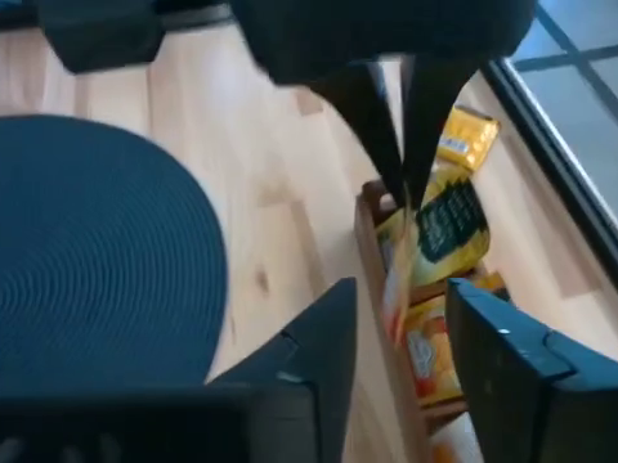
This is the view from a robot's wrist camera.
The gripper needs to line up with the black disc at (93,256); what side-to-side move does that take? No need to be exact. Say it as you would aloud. Left by twenty-three centimetres.
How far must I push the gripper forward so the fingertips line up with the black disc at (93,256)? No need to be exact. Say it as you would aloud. Twenty-one centimetres.
